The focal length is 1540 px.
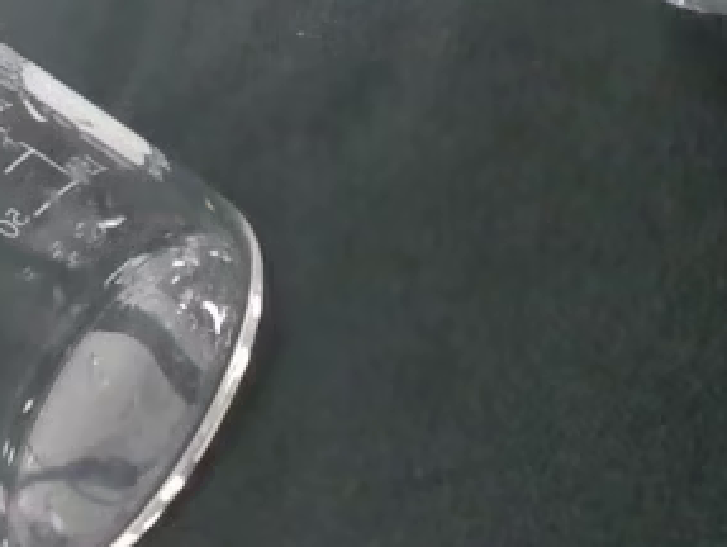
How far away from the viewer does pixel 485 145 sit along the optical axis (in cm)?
18.8

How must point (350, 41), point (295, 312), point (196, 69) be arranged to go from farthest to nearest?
1. point (196, 69)
2. point (350, 41)
3. point (295, 312)

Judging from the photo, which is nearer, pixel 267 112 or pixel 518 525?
pixel 518 525

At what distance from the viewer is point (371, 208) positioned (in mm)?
200

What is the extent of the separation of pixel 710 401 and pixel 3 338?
9.0 centimetres

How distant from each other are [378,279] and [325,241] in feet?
0.056

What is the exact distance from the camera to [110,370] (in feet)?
0.637

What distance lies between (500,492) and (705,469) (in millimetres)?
24

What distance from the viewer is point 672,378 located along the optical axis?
14.2 centimetres

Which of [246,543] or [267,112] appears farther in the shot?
[267,112]

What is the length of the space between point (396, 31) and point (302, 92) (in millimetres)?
20

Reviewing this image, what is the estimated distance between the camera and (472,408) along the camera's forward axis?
161 mm

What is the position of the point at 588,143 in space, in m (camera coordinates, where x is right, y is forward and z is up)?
(0.025, 0.172, 0.015)

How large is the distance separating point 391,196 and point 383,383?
0.031m

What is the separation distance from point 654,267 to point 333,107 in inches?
3.25

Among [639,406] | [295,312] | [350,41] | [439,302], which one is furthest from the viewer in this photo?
[350,41]

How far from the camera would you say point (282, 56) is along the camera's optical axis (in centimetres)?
24.8

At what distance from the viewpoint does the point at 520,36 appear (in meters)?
0.195

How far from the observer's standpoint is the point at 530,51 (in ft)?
0.628

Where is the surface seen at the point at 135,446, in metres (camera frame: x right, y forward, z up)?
(-0.029, 0.195, -0.022)

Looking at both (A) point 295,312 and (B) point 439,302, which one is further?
(A) point 295,312

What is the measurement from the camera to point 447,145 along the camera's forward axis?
19.4cm

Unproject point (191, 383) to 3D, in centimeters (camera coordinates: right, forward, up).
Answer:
(-2.2, 19.7, -1.4)
